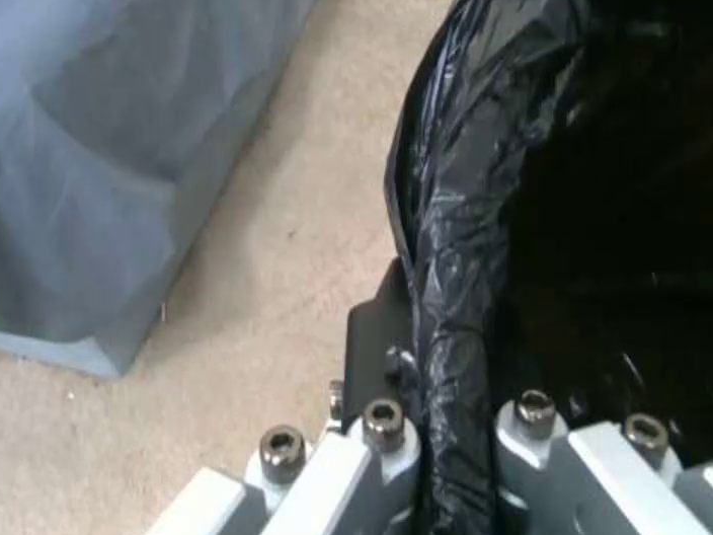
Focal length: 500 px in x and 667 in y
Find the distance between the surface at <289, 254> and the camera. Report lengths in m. about 0.641 m
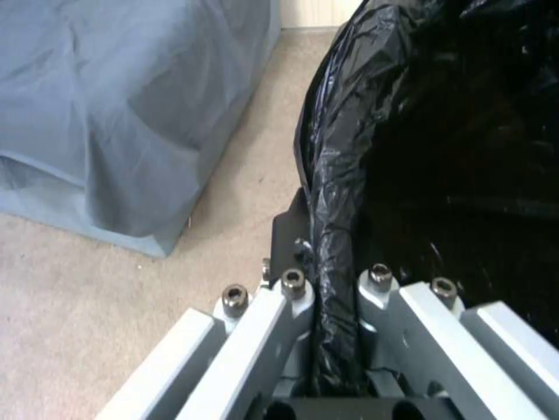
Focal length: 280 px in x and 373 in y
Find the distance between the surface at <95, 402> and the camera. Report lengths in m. about 0.477 m
